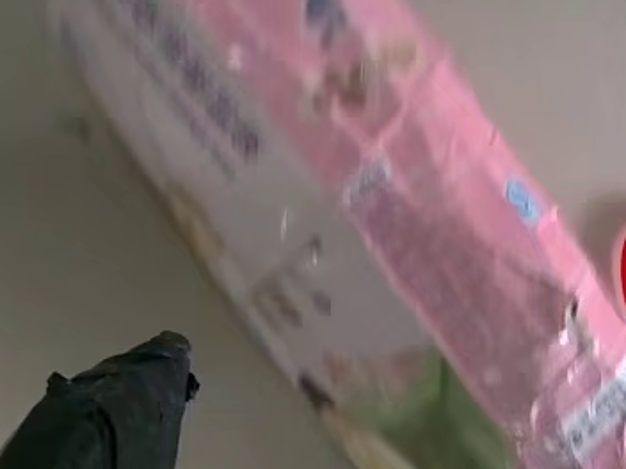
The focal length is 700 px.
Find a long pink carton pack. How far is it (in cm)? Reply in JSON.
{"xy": [317, 148], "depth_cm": 12.3}
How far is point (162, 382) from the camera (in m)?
0.089
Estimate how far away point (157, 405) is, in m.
0.087
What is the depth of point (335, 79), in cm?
12.6
